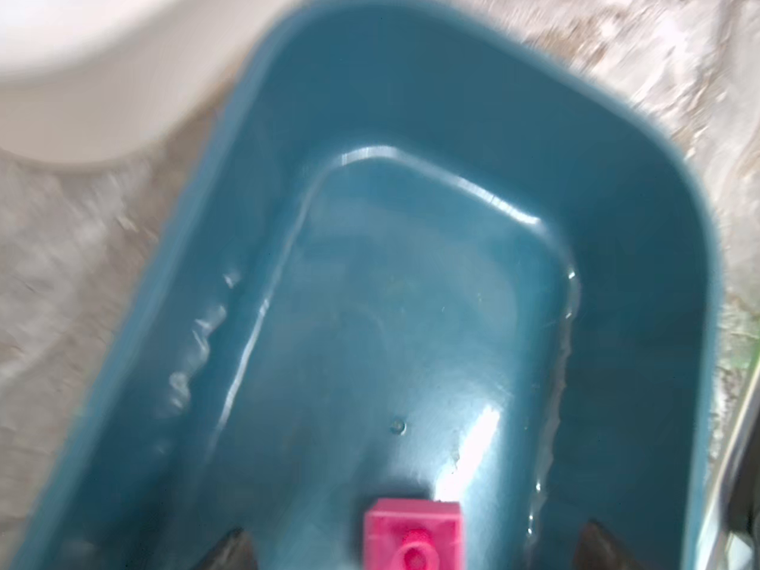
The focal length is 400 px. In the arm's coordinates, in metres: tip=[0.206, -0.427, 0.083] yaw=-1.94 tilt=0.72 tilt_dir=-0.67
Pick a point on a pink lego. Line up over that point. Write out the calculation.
Pink lego: pixel (415, 541)
Spot straight below the gripper: (377, 510)
Gap right in the image ≈ 0.012 m
Gap up in the image ≈ -0.008 m
Image right, in the arm's axes = (cos(yaw), sin(yaw)) = (cos(-1.94), sin(-1.94)) = (-0.361, -0.933)
Image up, in the arm's axes = (-sin(yaw), cos(yaw)) = (0.933, -0.361)
Move = gap right × image right + gap up × image up = 0.012 × (-0.361, -0.933) + (-0.008) × (0.933, -0.361) = (-0.012, -0.008) m
Goal = tip + move = (0.206, -0.427) + (-0.012, -0.008) = (0.194, -0.435) m
Distance to move = √((-0.012)² + (-0.008)²) = 0.014 m
Lined up before the move (within 0.02 m)? 0.014 < 0.02, so yes
